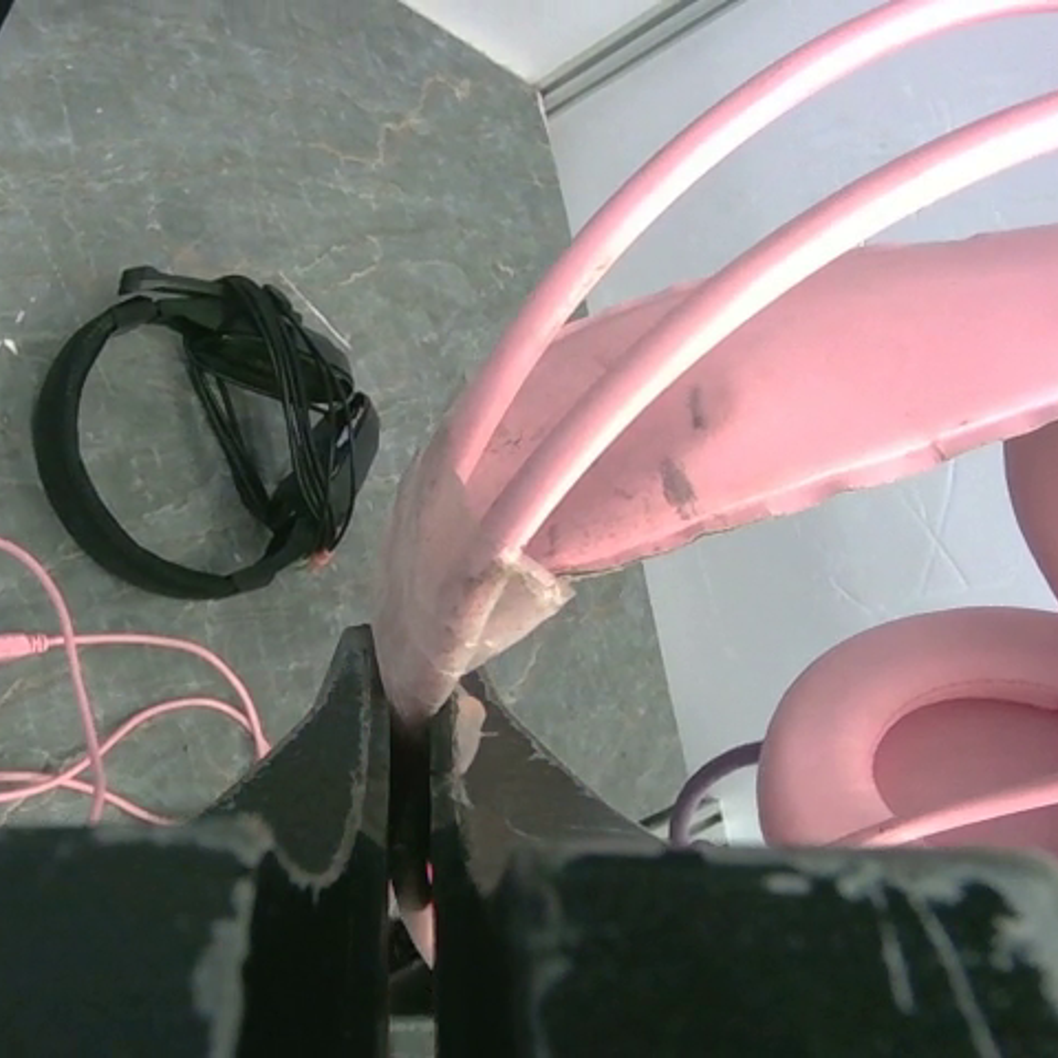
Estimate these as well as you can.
(1) Hooking the black headphones and towing it leftward across the picture would take it which way, toward the centre or away from the centre?
Solution: away from the centre
(2) Looking from the camera, should the label 'the earcup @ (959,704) is on the right of the black headphones' be rejected?
Solution: no
(3) Pulled directly away from the camera, would the black headphones lead the way ahead of the earcup?
Solution: yes
(4) Rebuilding this photo as paper cutout layers, should the earcup be placed behind the black headphones?
Solution: no
